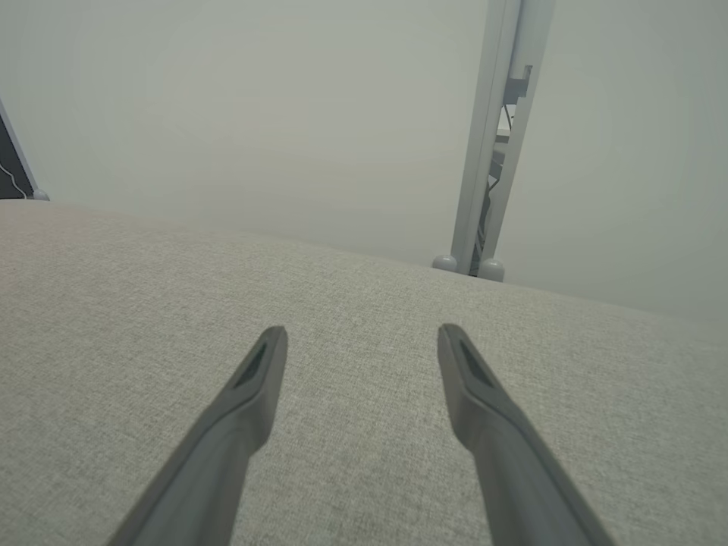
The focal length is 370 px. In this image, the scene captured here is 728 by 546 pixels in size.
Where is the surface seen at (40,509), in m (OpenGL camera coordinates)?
(-0.118, -0.086, -0.123)

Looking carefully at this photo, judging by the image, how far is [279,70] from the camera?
0.565 meters

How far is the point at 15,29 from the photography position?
2.250 ft

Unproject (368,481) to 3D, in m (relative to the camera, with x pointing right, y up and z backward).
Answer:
(0.002, -0.081, -0.138)

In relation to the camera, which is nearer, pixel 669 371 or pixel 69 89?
pixel 669 371

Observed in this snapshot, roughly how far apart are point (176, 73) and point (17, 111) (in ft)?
1.532

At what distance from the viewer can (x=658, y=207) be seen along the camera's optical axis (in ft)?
1.583

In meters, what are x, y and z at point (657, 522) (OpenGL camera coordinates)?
(0.110, -0.093, -0.130)

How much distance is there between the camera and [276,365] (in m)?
0.091

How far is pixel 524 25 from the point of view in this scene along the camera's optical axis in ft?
1.494

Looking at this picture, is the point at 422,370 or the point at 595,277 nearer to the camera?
the point at 422,370

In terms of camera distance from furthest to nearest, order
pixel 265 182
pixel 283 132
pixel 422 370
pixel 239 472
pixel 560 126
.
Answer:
1. pixel 265 182
2. pixel 283 132
3. pixel 560 126
4. pixel 422 370
5. pixel 239 472

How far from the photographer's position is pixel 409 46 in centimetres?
49.6

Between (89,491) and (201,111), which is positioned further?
(201,111)

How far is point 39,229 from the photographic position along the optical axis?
1.199ft

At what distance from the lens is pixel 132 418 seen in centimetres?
15.9

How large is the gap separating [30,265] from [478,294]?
35.0 cm

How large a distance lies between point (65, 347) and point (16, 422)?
0.052m

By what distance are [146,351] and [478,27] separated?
1.627 feet

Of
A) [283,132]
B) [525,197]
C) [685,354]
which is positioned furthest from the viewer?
[283,132]

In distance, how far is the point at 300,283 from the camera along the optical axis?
0.907ft

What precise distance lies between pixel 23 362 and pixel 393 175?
49.1 cm

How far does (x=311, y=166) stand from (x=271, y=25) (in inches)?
7.66
